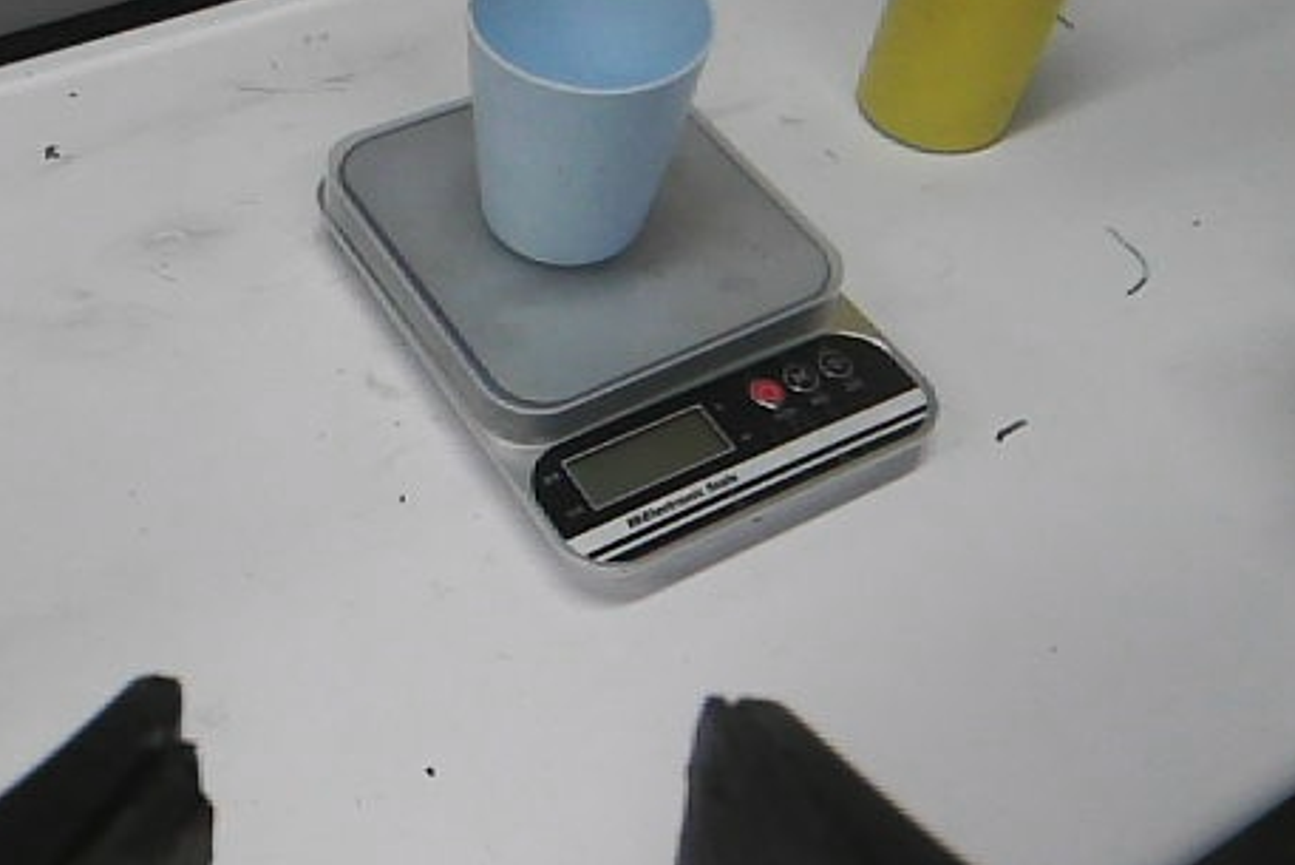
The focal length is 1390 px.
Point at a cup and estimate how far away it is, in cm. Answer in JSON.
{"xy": [590, 32], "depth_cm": 45.5}
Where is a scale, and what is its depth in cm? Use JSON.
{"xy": [678, 398], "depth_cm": 45.6}
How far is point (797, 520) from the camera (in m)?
0.452
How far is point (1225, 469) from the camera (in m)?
0.479
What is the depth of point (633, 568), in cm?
41.9
